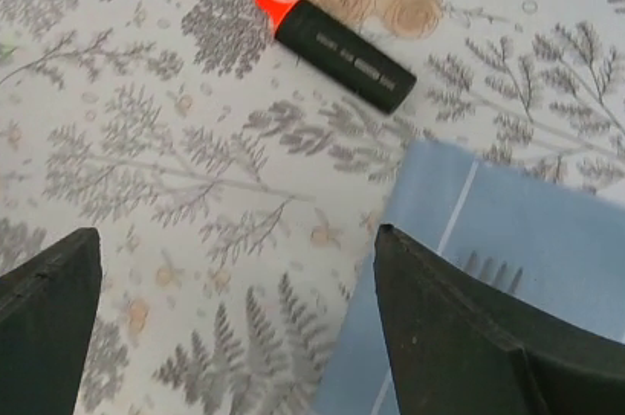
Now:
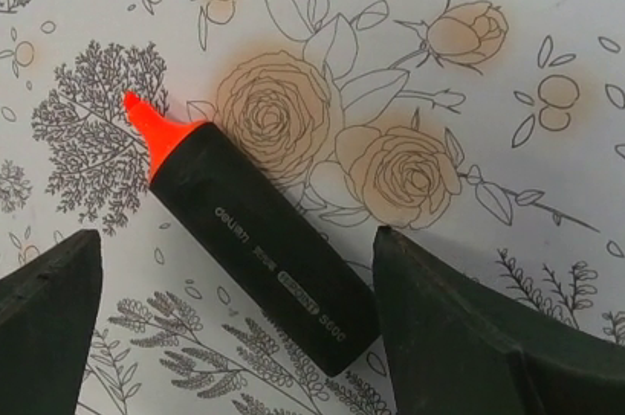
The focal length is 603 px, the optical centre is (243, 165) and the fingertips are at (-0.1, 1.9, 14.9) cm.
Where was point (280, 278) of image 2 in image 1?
[356, 64]
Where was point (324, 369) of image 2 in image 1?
[381, 115]
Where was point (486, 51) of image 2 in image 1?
out of view
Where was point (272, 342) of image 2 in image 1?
[349, 113]
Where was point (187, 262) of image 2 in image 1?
[293, 80]
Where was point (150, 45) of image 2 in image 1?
out of view
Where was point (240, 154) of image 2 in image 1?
[325, 14]
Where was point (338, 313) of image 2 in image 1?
[389, 77]
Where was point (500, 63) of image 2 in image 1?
out of view
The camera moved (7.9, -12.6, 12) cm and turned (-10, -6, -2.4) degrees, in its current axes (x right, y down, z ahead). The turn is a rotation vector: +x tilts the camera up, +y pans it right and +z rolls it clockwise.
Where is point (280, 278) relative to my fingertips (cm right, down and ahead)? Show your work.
In image 1: (356, 64)
Lens distortion: small
With the camera's turn undone = (356, 64) rotated by (10, 6, 2.4) degrees = (437, -46)
Disparity in y = -46 - 278 = -324 px
Pixels from centre = -46 - 165 = -211 px
Depth = (focal length * move down - pixels from centre * move ahead) / disparity = (603 * (-12.6) - (-211) * 12) / (-324) = (-7597.8 - (-2532)) / (-324) = -5065.8 / (-324) = 15.6 cm
Right of the camera = (x - centre x) * depth / focal length = (280 - 243) * 15.6 / 603 = 1.0 cm
Down from the camera = (y - centre y) * depth / focal length = (278 - 165) * 15.6 / 603 = 2.9 cm
Offset = (right, down, depth) - fingertips = (1.0, 2.9, 15.6) - (-0.1, 1.9, 14.9) = (1.1, 1.0, 0.7) cm
Between the fingers? maybe
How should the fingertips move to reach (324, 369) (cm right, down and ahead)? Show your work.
In image 1: (381, 115)
Lens distortion: small
With the camera's turn undone = (381, 115) rotated by (10, 6, 2.4) degrees = (459, 11)
Disparity in y = 11 - 369 = -358 px
Pixels from centre = 11 - 165 = -154 px
Depth = (focal length * move down - pixels from centre * move ahead) / disparity = (603 * (-12.6) - (-154) * 12) / (-358) = (-7597.8 - (-1848)) / (-358) = -5749.8 / (-358) = 16.1 cm
Right of the camera = (x - centre x) * depth / focal length = (324 - 243) * 16.1 / 603 = 2.2 cm
Down from the camera = (y - centre y) * depth / focal length = (369 - 165) * 16.1 / 603 = 5.4 cm
Offset = (right, down, depth) - fingertips = (2.2, 5.4, 16.1) - (-0.1, 1.9, 14.9) = (2.3, 3.5, 1.2) cm
Between the fingers? no
